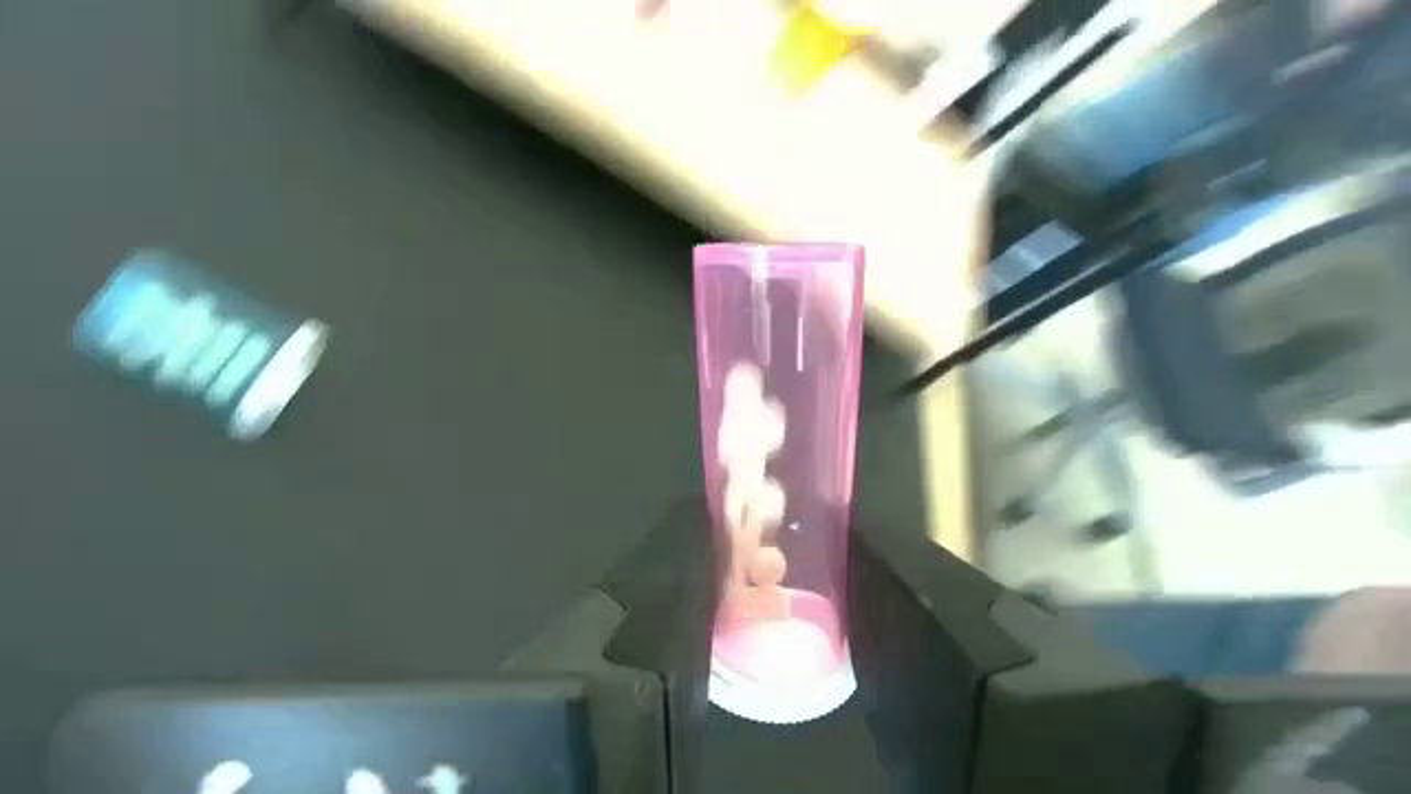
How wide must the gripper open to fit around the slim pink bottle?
0.019 m
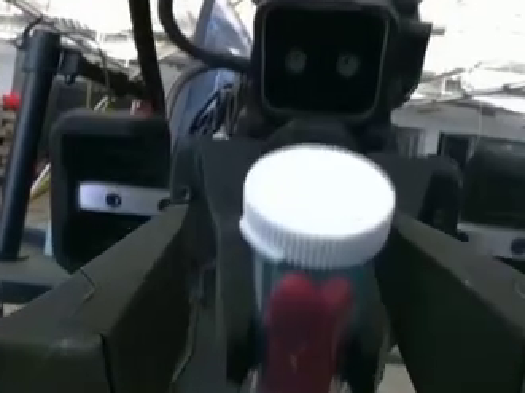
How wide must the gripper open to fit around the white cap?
0.024 m
